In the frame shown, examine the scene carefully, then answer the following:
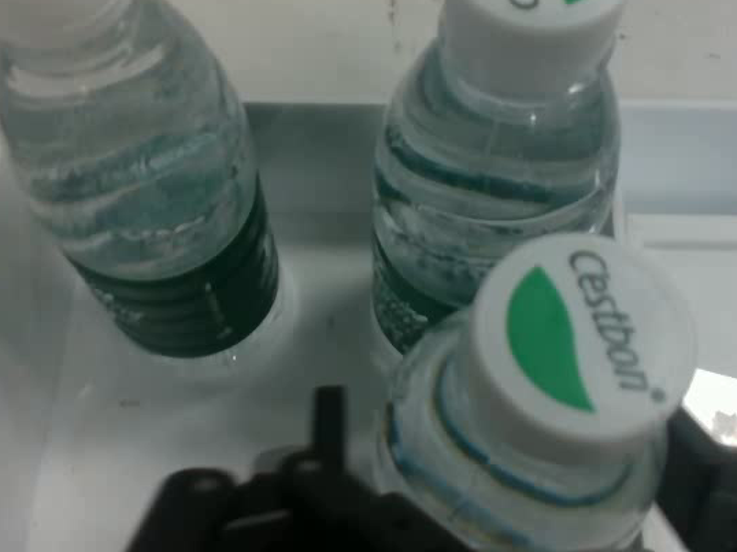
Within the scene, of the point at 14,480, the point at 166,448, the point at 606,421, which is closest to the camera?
the point at 606,421

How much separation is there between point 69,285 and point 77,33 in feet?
0.574

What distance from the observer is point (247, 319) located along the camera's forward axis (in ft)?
0.866

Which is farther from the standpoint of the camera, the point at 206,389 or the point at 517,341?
the point at 206,389

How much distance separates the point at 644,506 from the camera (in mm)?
138

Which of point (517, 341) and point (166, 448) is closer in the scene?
point (517, 341)

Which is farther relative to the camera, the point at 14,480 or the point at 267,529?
the point at 14,480

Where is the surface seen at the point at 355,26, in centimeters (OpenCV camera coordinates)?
(-0.6, -11.1, 36.8)

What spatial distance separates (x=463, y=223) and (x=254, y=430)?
0.462 ft

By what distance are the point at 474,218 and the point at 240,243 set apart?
0.072 m

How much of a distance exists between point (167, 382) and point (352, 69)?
15.6 centimetres

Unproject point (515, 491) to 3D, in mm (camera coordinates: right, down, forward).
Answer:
(23, 33, 129)

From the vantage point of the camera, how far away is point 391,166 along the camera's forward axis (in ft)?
0.638

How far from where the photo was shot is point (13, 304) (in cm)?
26.8

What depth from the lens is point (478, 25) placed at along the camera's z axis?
141mm

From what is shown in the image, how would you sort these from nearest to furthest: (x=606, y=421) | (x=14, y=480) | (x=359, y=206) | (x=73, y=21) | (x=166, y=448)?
(x=606, y=421) < (x=73, y=21) < (x=14, y=480) < (x=166, y=448) < (x=359, y=206)

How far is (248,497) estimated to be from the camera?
0.420 feet

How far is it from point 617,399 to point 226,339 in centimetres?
17.3

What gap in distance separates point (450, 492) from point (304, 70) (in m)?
0.259

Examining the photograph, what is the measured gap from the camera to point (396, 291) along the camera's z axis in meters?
0.232

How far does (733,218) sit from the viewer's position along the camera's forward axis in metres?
0.245

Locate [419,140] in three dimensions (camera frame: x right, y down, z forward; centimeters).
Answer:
(1.1, -3.0, 18.2)

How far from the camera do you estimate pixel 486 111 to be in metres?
0.164
